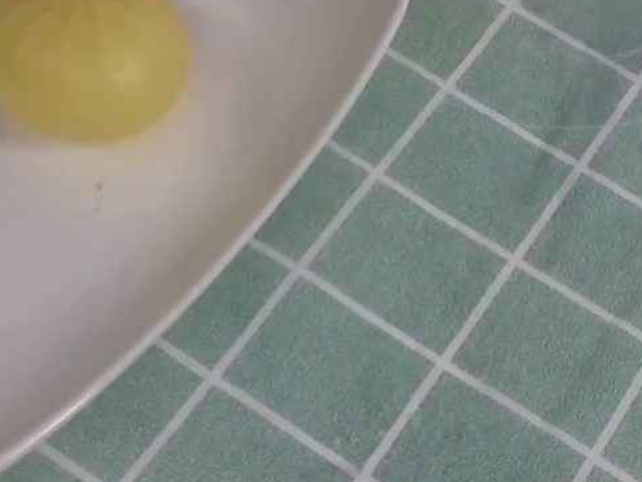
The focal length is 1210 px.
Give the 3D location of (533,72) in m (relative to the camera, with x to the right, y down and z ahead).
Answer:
(0.067, -0.053, 0.381)

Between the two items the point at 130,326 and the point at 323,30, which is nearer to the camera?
the point at 130,326

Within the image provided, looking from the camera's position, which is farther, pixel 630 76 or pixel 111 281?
pixel 630 76

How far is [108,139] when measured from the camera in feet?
1.110

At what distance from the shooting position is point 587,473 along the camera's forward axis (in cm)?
31.4

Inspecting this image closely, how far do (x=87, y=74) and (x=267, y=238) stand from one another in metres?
0.067

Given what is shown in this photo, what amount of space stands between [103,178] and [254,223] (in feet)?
0.169

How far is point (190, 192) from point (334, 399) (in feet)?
0.240

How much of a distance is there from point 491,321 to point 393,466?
52mm

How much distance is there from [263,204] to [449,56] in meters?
0.090

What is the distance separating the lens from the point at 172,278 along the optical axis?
0.334 meters

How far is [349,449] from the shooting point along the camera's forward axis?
12.50 inches

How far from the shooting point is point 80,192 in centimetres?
35.0

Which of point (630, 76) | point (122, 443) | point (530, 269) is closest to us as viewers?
point (122, 443)

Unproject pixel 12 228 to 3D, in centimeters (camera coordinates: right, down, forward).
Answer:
(-8.4, -0.3, 34.4)

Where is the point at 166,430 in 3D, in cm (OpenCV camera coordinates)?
(-4.0, 5.0, 32.0)

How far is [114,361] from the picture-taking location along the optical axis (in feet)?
1.015

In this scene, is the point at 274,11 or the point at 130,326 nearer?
the point at 130,326

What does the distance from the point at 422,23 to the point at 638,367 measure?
0.133 meters

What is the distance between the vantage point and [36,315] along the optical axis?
1.088 feet

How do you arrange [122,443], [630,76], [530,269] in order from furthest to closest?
[630,76] > [530,269] > [122,443]

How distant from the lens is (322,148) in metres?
0.365

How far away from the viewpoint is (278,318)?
1.105 feet
